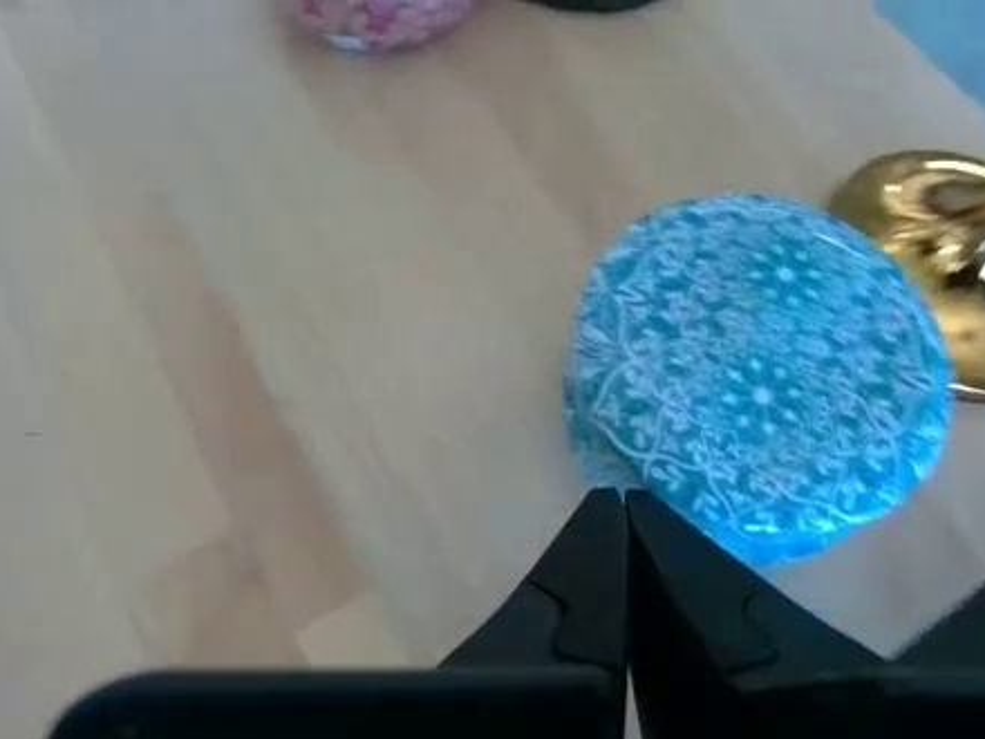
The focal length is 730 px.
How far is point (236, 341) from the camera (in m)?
0.312
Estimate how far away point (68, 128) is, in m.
0.352
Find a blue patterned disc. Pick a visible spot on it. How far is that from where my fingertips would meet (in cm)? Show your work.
Where the fingertips would meet: pixel (629, 521), depth ≈ 10.9 cm
Blue patterned disc: pixel (757, 384), depth ≈ 11.8 cm
Ahead = object depth - fingertip depth = 11.8 - 10.9 = 0.9 cm
Right of the fingertips ≈ 2.2 cm
Down from the fingertips ≈ -2.1 cm
Distance = √(ahead² + right² + down²) = √(0.9² + 2.2² + (-2.1)²) = 3.2 cm
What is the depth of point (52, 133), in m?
0.350
